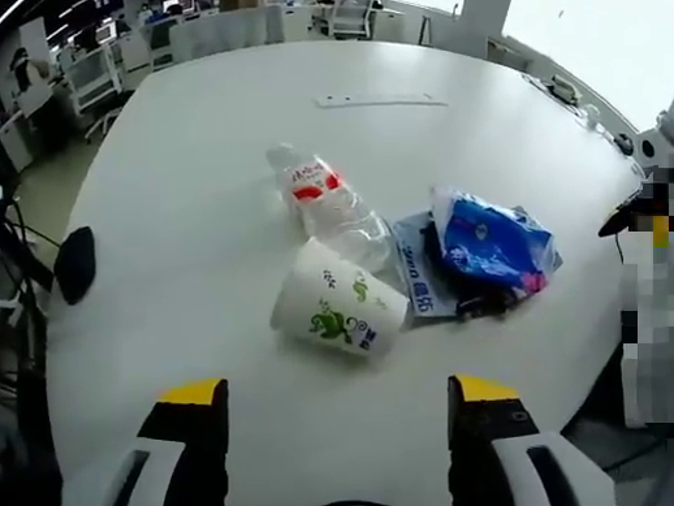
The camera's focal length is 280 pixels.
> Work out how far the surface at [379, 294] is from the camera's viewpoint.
18.1 cm
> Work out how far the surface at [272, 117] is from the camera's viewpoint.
40.9 cm
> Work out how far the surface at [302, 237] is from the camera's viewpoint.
27.4 cm
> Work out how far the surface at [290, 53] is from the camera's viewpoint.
65.9 cm
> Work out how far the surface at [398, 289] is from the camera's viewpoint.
23.9 cm
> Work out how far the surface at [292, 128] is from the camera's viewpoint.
39.1 cm
